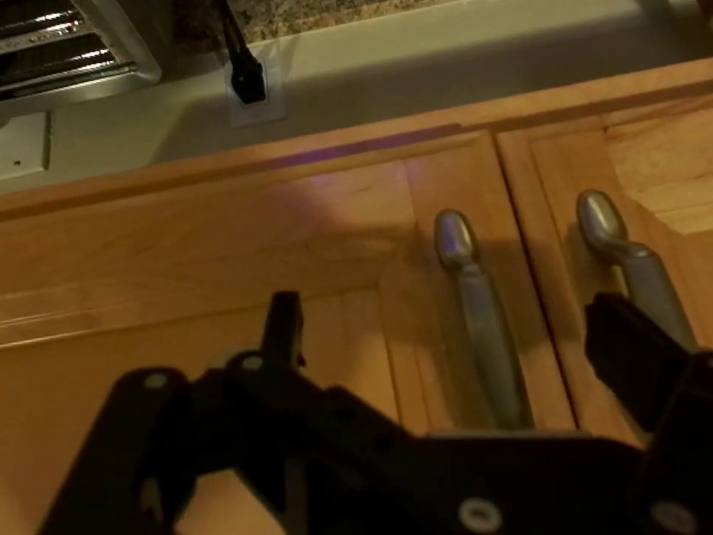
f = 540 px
Between the point at (462, 367) and the point at (8, 114), the one closer to the camera is the point at (462, 367).
Between the point at (379, 374) and the point at (656, 27), the one closer to the camera is the point at (379, 374).
The segment joining the point at (330, 219) and the point at (8, 114) has a length of 22.0 inches.
The point at (385, 184) appears at a camera distance of 8.7 inches.
